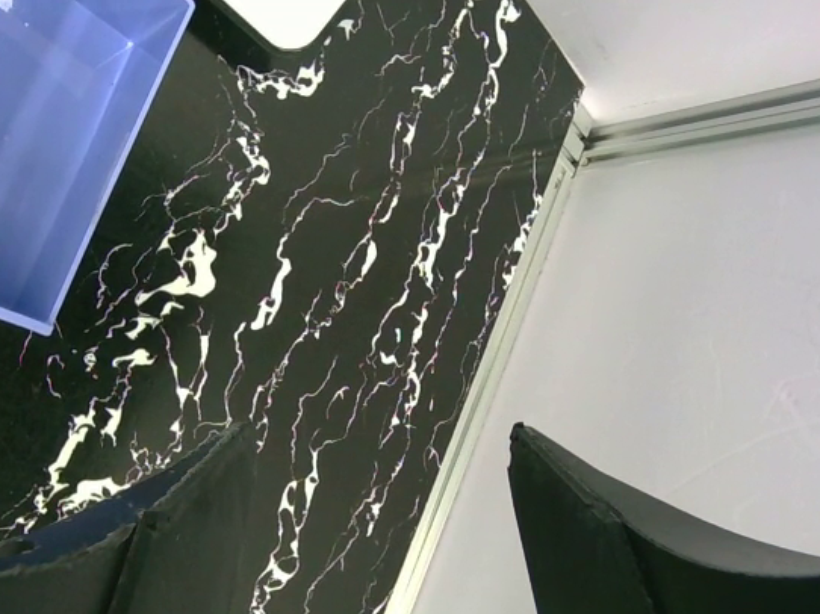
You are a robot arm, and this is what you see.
Forward distance along the gripper's axis, fingertips to the light blue bin at column 21, row 112?
20.1 centimetres
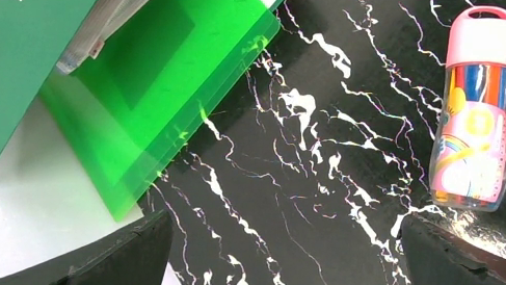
Forward distance along the gripper's axis, fingertips to the pink cap at column 480, row 40?
14.9 centimetres
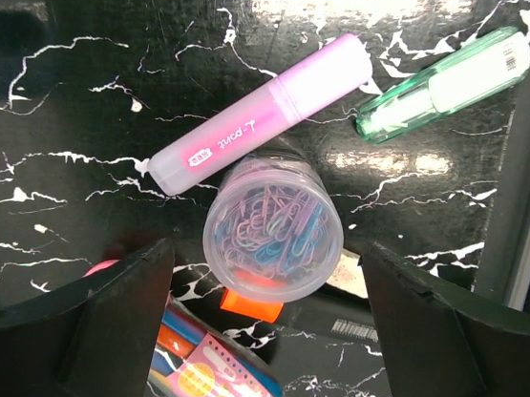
Forward distance along the gripper's axis, fingertips to the orange-red cap at column 235, row 303?
1.1 centimetres
